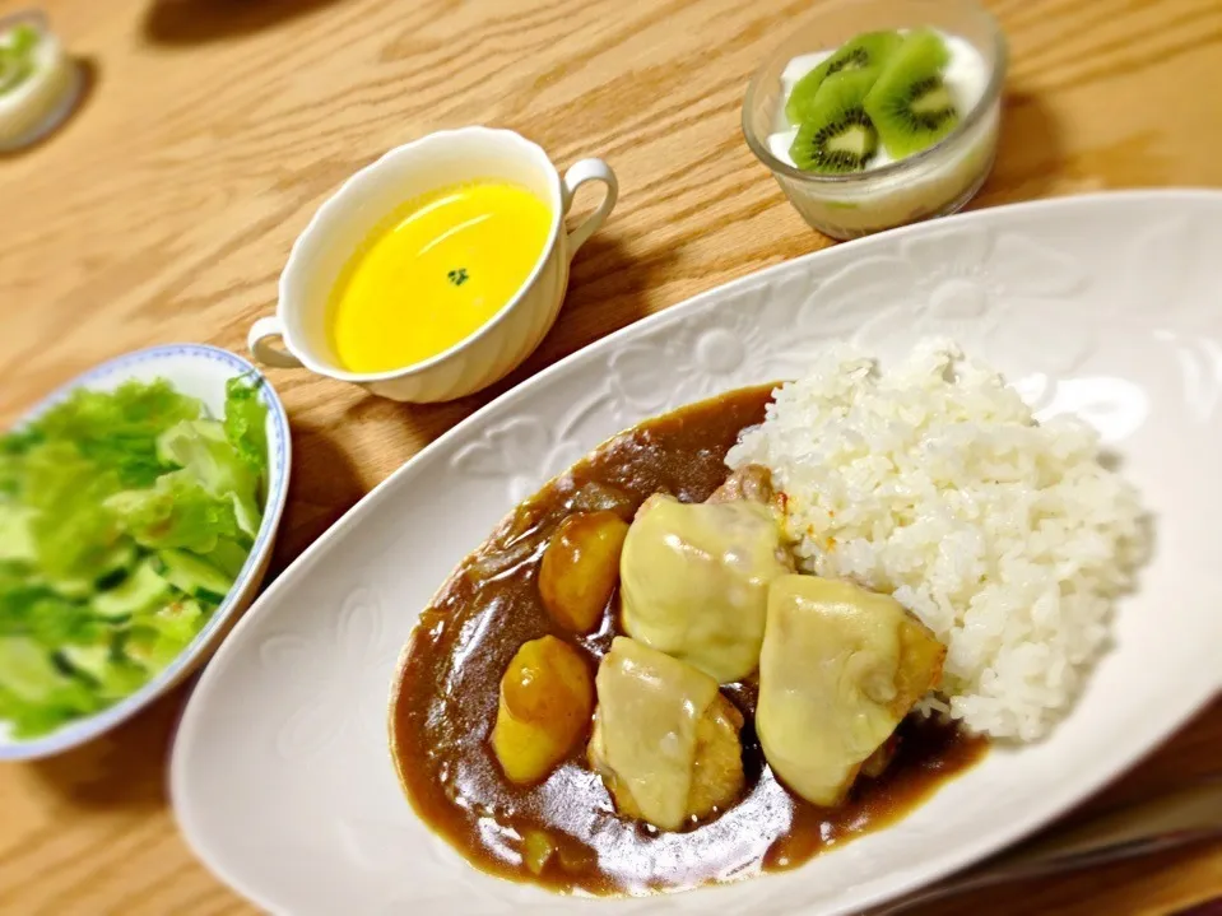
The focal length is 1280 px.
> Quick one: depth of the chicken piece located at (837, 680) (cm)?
Estimated at 35.7 cm.
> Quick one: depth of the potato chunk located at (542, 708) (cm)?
Estimated at 39.1 cm.
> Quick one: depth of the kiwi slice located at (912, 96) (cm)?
Estimated at 41.5 cm.
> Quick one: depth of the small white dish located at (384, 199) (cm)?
Estimated at 48.0 cm.
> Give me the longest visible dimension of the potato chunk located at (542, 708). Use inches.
It's 1.8 in long.
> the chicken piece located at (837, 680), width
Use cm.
About 4.6 cm, judging by the image.
